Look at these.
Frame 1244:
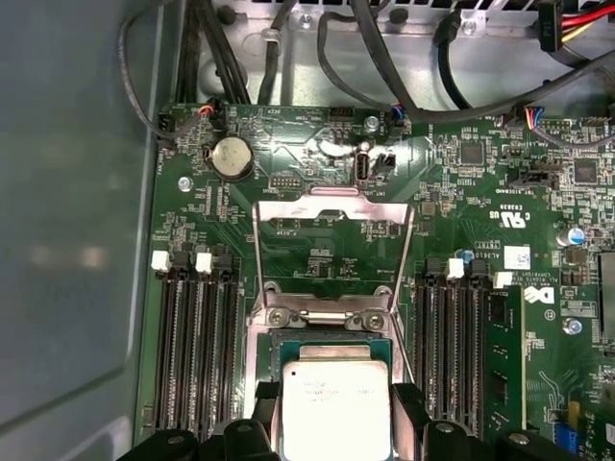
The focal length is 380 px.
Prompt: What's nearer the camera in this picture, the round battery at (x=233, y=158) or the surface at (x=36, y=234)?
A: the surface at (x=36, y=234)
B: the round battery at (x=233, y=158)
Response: A

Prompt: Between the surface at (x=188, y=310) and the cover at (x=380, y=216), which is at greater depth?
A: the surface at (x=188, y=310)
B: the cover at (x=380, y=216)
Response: A

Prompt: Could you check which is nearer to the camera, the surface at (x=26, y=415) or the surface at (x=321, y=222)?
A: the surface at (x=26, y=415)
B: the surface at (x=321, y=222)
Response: A

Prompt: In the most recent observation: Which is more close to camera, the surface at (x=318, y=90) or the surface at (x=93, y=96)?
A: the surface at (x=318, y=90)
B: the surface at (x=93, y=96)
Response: B

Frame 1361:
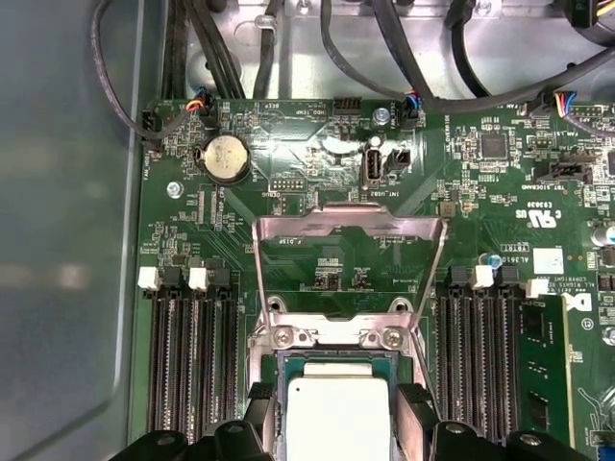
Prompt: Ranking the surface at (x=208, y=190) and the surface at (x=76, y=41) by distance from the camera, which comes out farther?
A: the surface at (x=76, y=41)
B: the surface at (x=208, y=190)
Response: B

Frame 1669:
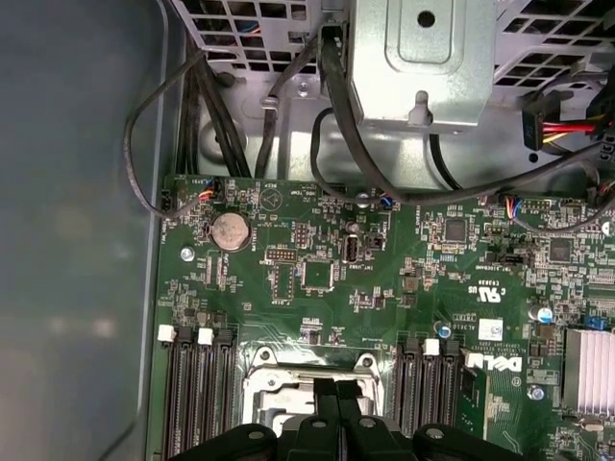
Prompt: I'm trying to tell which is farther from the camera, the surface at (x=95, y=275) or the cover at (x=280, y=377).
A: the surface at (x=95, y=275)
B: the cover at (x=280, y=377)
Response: B

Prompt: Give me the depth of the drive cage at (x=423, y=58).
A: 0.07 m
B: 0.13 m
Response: B

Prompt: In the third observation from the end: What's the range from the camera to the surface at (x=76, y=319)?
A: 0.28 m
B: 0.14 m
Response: B

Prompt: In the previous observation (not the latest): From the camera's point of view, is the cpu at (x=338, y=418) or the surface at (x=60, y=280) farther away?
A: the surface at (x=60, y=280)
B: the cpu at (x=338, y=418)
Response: B

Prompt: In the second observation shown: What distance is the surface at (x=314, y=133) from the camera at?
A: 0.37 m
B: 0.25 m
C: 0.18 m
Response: C

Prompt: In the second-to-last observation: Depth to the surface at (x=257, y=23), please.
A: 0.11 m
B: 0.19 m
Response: B

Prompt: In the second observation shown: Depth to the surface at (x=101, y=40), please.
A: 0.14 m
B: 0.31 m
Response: A

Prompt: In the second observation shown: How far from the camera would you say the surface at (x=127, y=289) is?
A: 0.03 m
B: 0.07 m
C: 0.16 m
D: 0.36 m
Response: C

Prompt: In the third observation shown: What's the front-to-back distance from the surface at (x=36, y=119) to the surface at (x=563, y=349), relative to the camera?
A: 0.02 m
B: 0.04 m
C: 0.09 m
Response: C

